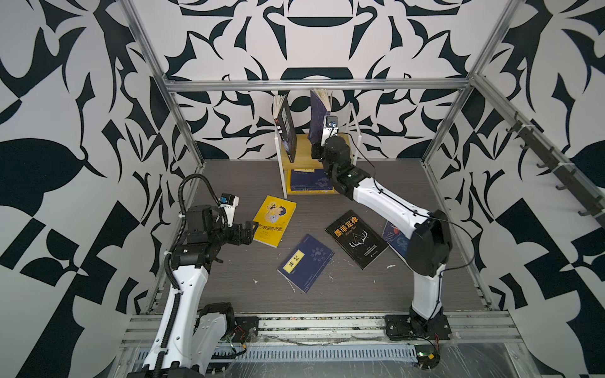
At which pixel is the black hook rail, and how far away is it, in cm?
(532, 141), 66.4 cm
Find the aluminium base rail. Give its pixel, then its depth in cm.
(488, 328), 77.4 cm
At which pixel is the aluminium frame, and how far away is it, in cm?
(174, 86), 95.1 cm
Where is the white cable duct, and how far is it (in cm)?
(384, 353), 71.6 cm
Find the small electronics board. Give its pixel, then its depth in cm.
(428, 357), 71.3 cm
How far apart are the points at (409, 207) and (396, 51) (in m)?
0.636
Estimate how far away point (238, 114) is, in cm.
108.3
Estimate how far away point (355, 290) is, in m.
0.837
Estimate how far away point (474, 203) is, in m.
0.944
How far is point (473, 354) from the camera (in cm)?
71.5
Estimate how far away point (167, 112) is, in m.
1.014
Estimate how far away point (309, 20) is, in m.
0.812
